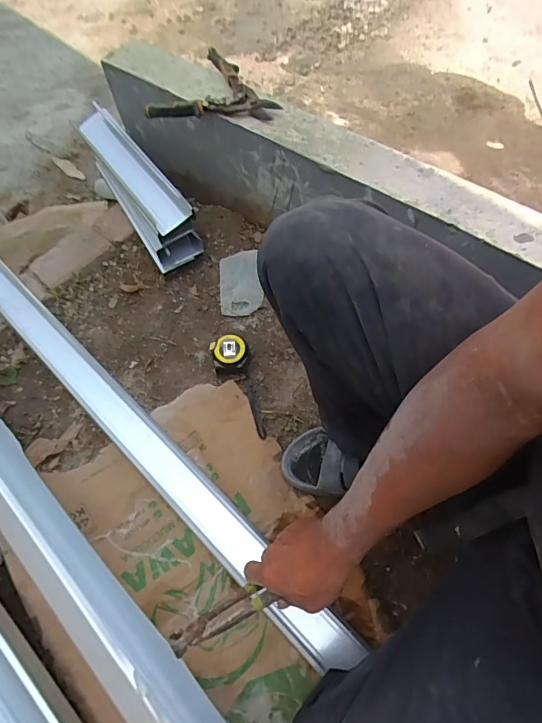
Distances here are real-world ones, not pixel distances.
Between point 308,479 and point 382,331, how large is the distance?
393 mm

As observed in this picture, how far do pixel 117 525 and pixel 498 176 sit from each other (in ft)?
4.184

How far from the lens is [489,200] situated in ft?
2.083

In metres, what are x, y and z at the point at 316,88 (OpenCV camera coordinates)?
(0.156, -0.942, 1.518)

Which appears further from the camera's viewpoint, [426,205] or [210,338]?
[210,338]

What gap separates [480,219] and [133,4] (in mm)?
2062

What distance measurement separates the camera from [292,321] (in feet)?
1.343

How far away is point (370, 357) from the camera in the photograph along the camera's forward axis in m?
0.403

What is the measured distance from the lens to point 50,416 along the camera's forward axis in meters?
0.801

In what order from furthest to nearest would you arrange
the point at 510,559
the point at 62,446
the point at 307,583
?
the point at 62,446 → the point at 307,583 → the point at 510,559

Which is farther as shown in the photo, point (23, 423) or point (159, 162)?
point (159, 162)

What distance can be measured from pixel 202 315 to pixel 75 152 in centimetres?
101.7

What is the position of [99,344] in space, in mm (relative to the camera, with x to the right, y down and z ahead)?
(-336, -33, 861)

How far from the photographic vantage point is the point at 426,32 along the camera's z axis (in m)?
1.543

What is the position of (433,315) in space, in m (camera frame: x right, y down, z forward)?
(0.143, -0.040, 0.385)

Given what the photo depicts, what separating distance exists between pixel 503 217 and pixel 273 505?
1.805ft

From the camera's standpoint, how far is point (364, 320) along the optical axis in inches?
15.27

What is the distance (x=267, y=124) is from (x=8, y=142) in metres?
1.227

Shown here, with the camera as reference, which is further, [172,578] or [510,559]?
[172,578]

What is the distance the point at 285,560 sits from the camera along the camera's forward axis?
47.3 cm

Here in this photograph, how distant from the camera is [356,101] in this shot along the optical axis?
1.415 m

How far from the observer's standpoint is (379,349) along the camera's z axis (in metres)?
0.398

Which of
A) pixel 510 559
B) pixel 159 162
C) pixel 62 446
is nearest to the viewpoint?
pixel 510 559
